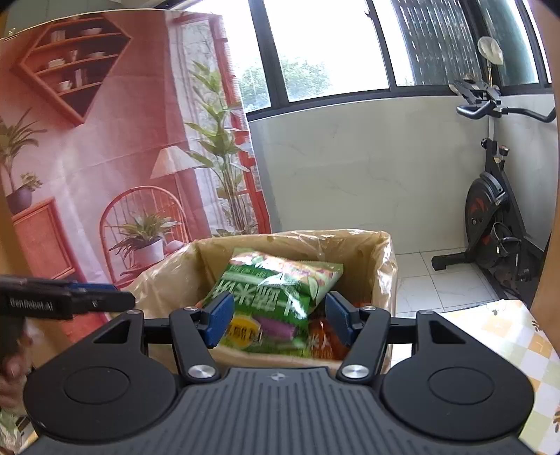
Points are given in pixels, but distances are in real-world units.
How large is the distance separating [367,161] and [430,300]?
0.85m

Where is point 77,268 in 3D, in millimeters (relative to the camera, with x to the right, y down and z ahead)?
(-775, 136, 786)

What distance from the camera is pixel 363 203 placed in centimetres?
150.9

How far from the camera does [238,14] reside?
1.36 meters

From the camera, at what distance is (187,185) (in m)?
1.13

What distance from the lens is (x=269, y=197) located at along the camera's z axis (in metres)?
1.65

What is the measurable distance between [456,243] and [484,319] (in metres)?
1.30

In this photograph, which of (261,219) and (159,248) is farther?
(261,219)

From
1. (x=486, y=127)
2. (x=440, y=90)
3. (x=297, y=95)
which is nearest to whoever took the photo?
(x=486, y=127)

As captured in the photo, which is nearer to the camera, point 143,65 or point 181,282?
point 181,282

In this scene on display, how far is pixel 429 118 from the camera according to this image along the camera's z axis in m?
1.19

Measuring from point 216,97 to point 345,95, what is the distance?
0.78 m

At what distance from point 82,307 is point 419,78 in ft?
5.97

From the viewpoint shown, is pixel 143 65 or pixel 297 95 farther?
pixel 297 95

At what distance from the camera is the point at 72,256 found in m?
0.77

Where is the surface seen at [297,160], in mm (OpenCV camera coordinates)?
(120, -441, 1532)

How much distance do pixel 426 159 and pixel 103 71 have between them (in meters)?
1.69

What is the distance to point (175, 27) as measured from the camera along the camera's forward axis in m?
0.92

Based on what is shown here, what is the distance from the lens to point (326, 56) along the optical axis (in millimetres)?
1357

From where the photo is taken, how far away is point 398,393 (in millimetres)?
45

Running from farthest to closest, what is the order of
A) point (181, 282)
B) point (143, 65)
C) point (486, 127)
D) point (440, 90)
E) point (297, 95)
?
point (297, 95) → point (440, 90) → point (486, 127) → point (143, 65) → point (181, 282)

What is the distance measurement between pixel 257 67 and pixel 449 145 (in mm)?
1320

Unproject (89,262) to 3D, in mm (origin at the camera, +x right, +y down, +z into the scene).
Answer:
(-740, 116, 824)
